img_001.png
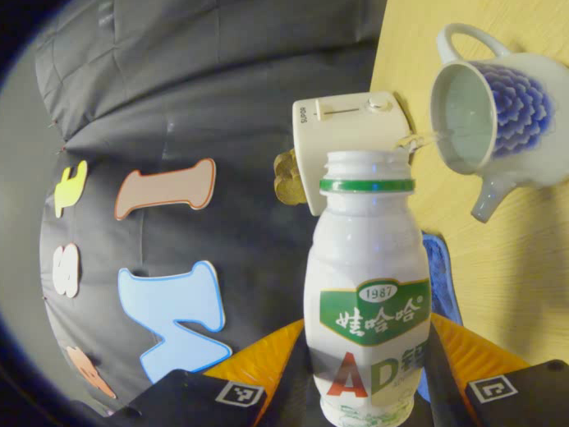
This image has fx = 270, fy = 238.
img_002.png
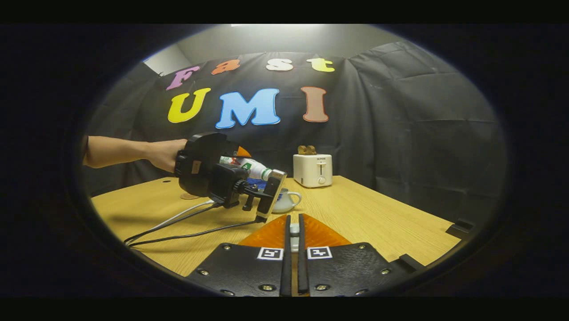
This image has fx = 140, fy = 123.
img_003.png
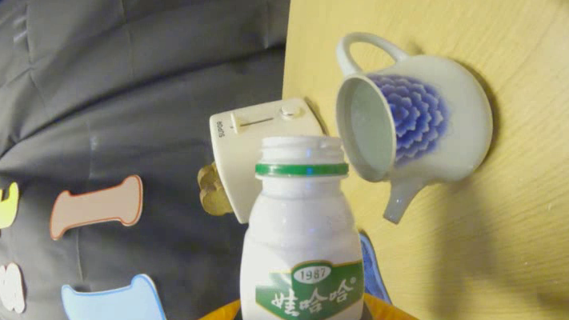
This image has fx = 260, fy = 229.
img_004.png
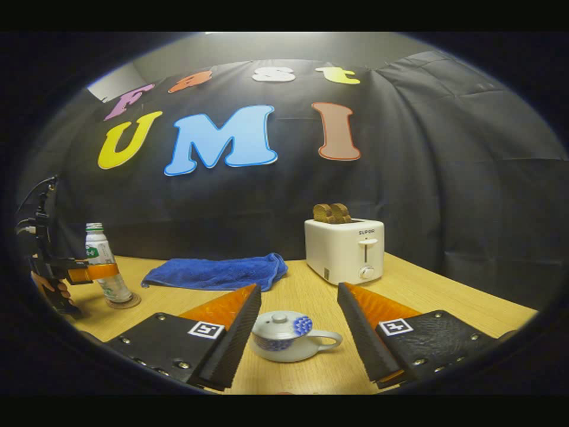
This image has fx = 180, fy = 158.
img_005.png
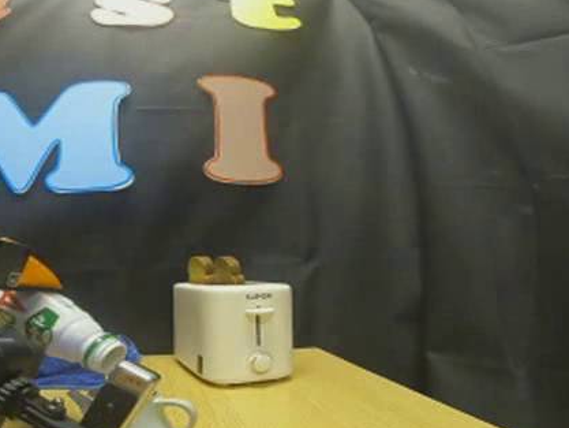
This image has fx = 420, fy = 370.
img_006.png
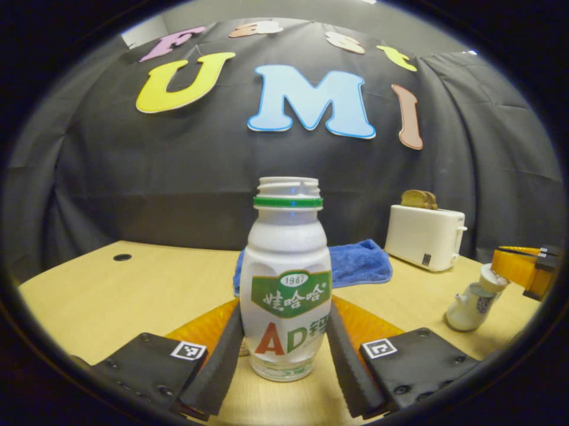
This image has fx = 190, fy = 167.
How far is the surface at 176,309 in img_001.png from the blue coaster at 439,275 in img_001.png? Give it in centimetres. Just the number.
50.8
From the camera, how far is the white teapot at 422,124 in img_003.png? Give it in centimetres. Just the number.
10.9
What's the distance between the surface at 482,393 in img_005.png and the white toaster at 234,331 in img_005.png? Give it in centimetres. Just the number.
51.6
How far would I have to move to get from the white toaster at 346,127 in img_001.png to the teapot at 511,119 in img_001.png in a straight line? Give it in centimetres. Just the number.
27.8
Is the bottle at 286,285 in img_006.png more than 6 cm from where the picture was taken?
Yes
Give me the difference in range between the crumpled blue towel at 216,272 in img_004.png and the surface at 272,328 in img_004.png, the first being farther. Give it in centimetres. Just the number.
24.6
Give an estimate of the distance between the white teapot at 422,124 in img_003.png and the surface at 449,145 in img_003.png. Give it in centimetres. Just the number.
2.1
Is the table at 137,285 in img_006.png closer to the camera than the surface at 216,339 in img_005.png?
Yes
